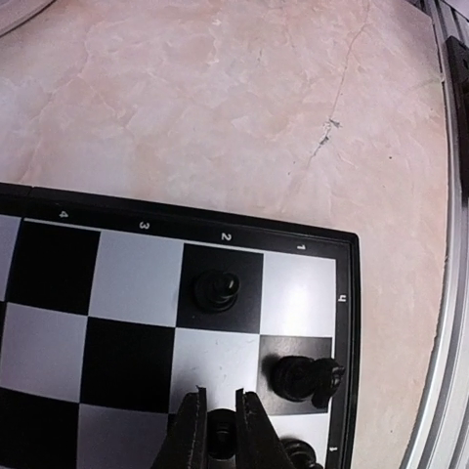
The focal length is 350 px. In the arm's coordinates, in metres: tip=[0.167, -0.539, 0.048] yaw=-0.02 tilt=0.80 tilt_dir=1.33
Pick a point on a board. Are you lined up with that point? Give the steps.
Board: at (57, 337)
Going straight down, the gripper lands at: (217, 403)
Offset right in the image ≈ -0.053 m
Offset up in the image ≈ 0.020 m
Image right, in the arm's axes = (cos(yaw), sin(yaw)) = (cos(-0.02), sin(-0.02)) = (1.000, -0.020)
Image up, in the arm's axes = (-sin(yaw), cos(yaw)) = (0.020, 1.000)
Move = offset right * image right + offset up * image up = -0.053 * (1.000, -0.020) + 0.020 * (0.020, 1.000) = (-0.053, 0.021) m
Goal = tip + move = (0.167, -0.539) + (-0.053, 0.021) = (0.114, -0.518) m
Distance to move = sqrt((-0.053)^2 + 0.021^2) = 0.057 m
Lined up (within 0.02 m)? 0.057 >= 0.02, so no
